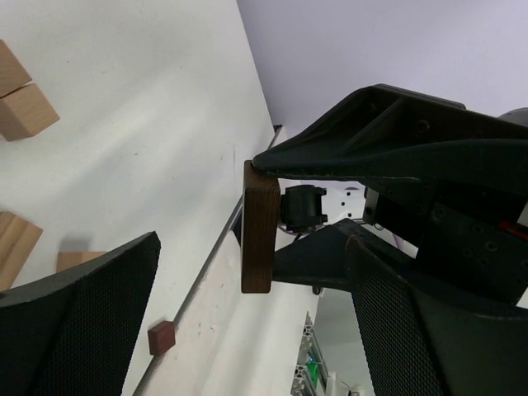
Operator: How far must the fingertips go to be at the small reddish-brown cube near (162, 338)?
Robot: Approximately 28.7cm.
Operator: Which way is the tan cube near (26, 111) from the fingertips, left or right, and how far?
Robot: 16.8cm to the left.
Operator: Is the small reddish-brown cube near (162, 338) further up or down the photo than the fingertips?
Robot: Down.
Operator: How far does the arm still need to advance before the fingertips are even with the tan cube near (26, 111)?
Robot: Approximately 11.5cm.
